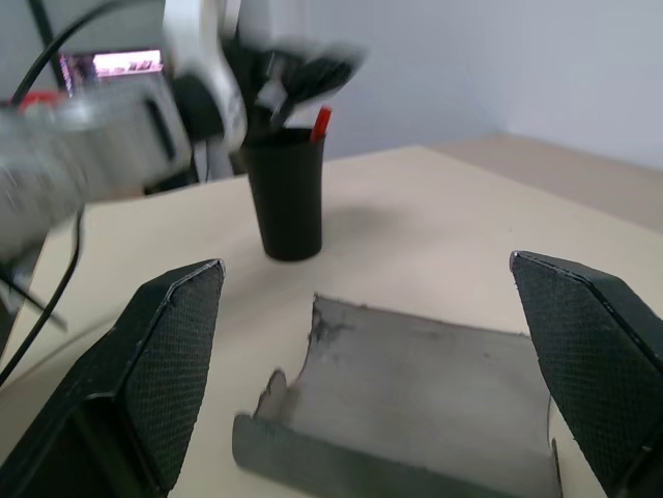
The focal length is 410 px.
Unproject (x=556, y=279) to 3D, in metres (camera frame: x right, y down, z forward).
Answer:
(0.046, 0.006, 0.082)

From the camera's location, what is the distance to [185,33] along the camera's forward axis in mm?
234

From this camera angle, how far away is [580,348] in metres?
0.073

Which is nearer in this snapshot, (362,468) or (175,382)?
(175,382)

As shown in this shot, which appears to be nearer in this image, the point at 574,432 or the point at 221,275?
the point at 574,432

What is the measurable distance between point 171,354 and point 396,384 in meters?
0.205

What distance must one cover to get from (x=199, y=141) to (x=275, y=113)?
6.2 cm

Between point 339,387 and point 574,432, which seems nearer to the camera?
point 574,432

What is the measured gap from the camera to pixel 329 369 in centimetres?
26.6

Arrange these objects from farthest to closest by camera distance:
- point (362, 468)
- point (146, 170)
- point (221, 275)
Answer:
point (146, 170)
point (362, 468)
point (221, 275)

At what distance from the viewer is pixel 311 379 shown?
260mm

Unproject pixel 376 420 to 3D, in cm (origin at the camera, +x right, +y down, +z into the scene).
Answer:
(2.8, 9.6, 22.8)

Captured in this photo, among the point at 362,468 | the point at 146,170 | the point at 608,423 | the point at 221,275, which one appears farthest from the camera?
the point at 146,170

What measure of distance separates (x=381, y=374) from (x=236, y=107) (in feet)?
0.623

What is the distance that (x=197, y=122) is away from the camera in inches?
9.87

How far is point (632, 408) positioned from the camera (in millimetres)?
61

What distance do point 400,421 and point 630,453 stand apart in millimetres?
177

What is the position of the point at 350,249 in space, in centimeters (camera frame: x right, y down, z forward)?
(2.4, 0.1, 40.9)

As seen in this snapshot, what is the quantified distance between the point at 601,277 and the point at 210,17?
0.798 ft

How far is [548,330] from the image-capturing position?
8.4 centimetres

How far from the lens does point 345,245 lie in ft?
1.366

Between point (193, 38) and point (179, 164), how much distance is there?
72 millimetres

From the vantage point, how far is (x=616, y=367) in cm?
6.4
